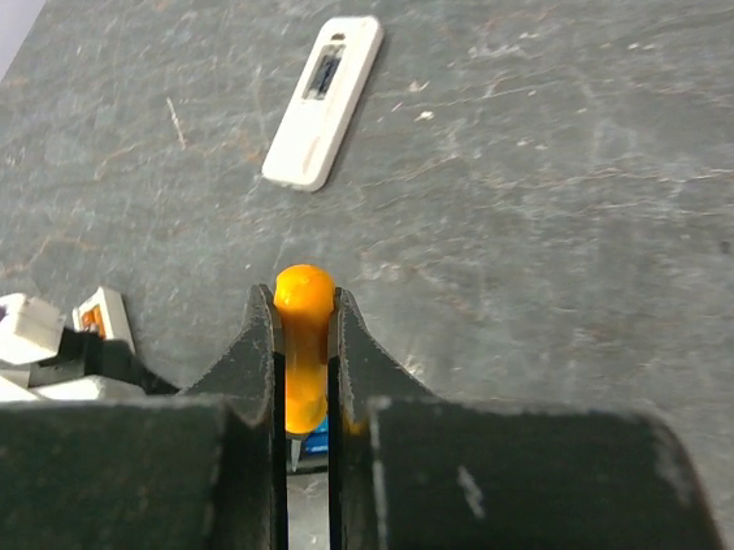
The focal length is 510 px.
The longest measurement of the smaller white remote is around 0.13 meters.
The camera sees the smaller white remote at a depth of 0.34 meters.
